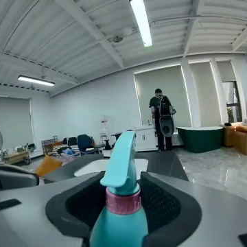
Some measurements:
Question: Is it pixel (26, 134) or pixel (192, 170) that's farther from the camera?
[A] pixel (26, 134)
[B] pixel (192, 170)
Answer: A

Question: Is it pixel (208, 137) or pixel (85, 131) that's farther from the camera?
[A] pixel (85, 131)
[B] pixel (208, 137)
Answer: A

Question: Is it pixel (94, 159) or pixel (163, 44) that's farther from the camera?
[A] pixel (163, 44)
[B] pixel (94, 159)
Answer: A

Question: Find the distance between pixel (213, 110) and the camera.
[A] 256 centimetres
[B] 181 centimetres
[C] 513 centimetres
[D] 363 centimetres
Answer: A

Question: If I drew a straight line from pixel (208, 137) to pixel (213, 110), how long would it be?
[A] 67 centimetres
[B] 112 centimetres
Answer: B

